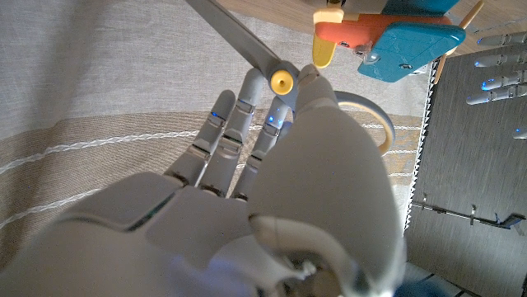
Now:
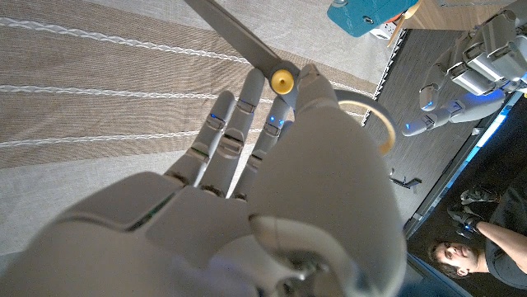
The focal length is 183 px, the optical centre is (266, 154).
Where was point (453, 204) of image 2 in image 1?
out of view
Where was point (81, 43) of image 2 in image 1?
[161, 142]
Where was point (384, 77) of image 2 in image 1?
[428, 108]
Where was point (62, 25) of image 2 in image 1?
[150, 132]
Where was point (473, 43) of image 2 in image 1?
out of view
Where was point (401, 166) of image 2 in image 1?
[484, 200]
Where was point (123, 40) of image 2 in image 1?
[189, 132]
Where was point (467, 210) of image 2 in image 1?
out of view
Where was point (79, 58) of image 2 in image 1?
[159, 154]
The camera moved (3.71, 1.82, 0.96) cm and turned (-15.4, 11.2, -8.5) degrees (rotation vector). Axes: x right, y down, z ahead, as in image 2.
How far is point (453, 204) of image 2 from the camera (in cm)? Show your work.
Match in image 1: out of view, so can't triangulate
Depth ≈ 165.9 cm
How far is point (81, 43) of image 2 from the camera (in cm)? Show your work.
Match in image 1: (161, 142)
Lens distortion: small, but non-square pixels can throw off triangulation
Depth ≈ 37.2 cm
